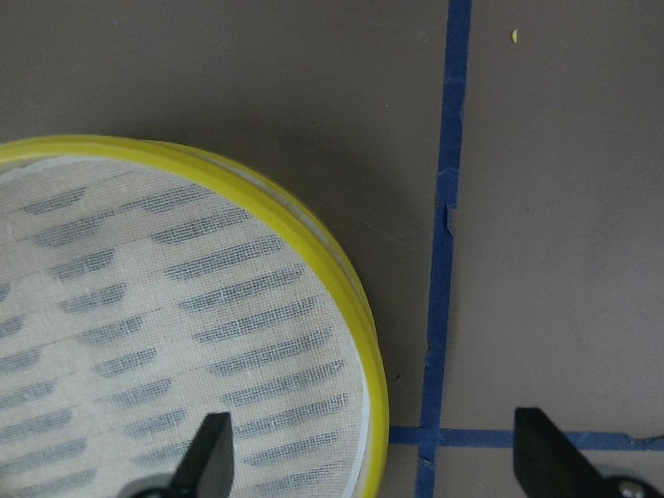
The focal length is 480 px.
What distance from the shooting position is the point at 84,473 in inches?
8.70

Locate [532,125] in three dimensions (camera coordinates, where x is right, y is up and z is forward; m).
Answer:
(0.090, 0.057, 0.218)

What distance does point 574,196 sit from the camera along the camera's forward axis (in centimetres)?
22.4

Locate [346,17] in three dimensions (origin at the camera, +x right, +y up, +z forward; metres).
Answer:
(0.006, 0.102, 0.210)

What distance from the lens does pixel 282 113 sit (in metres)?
0.217

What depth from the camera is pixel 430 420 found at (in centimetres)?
24.4

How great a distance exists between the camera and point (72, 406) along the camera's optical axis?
0.215 meters

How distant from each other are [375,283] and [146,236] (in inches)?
4.12

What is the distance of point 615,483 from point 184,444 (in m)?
0.176

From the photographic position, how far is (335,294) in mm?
173

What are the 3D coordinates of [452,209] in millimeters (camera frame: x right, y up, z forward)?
(56, 19, 225)

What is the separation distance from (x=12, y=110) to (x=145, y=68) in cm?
6.4

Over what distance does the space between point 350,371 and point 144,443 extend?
99 mm

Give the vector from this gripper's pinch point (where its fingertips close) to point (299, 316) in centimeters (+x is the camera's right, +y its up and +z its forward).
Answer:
(-2.7, 2.9, 4.7)

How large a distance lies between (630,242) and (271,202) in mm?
173

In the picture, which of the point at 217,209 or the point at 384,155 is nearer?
the point at 217,209

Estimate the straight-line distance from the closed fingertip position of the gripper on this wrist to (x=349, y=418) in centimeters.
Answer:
5.7

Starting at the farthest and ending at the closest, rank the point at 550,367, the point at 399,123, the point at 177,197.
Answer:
the point at 550,367
the point at 399,123
the point at 177,197

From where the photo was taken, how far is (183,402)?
21.5cm

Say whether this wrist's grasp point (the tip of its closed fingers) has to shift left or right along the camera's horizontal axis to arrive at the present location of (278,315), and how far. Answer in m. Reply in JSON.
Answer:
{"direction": "left", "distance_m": 0.036}

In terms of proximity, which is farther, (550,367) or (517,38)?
(550,367)

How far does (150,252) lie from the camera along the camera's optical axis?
7.99 inches

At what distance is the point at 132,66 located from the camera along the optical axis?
0.213m

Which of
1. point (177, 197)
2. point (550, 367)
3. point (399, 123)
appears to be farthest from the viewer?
point (550, 367)

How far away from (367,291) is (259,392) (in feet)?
0.224

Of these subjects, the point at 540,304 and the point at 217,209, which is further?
the point at 540,304

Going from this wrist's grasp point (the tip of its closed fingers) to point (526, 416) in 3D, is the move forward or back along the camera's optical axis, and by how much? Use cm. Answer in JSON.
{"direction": "back", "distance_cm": 2.2}
